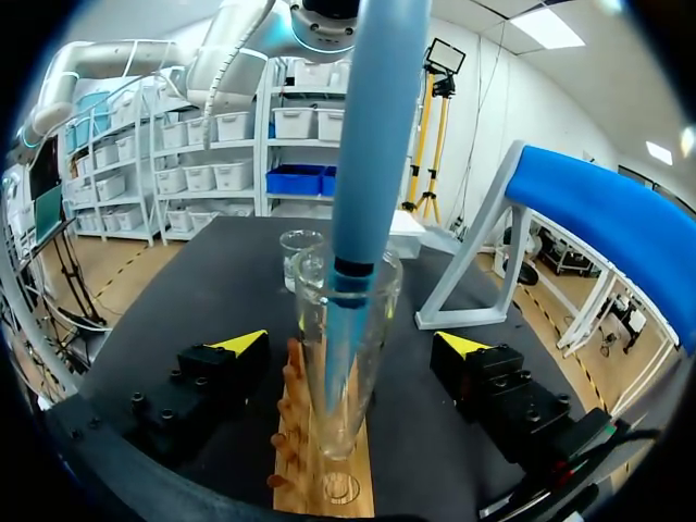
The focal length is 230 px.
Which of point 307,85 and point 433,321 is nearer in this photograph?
point 433,321

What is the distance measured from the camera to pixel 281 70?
1.449 meters

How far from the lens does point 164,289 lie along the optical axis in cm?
29.6

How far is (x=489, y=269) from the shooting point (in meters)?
2.078

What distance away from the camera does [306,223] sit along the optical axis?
1.970ft

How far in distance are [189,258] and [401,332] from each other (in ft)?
1.405

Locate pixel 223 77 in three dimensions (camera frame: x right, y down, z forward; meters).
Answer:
(-0.146, -0.199, 0.169)

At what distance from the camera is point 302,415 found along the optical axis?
17.1 centimetres

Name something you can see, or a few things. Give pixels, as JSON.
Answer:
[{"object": "rack", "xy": [325, 483]}, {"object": "glass test tube", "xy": [342, 370]}]

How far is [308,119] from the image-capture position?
1388mm

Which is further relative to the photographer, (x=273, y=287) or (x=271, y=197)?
(x=271, y=197)

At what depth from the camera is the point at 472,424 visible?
170 millimetres

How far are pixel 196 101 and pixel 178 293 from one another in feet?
0.970

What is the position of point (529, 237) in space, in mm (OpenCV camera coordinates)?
(2079, -194, 2120)

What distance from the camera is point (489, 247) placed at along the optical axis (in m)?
2.411

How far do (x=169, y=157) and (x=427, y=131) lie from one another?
2.781 meters

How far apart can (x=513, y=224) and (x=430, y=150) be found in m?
2.103

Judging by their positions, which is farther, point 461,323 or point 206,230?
point 206,230
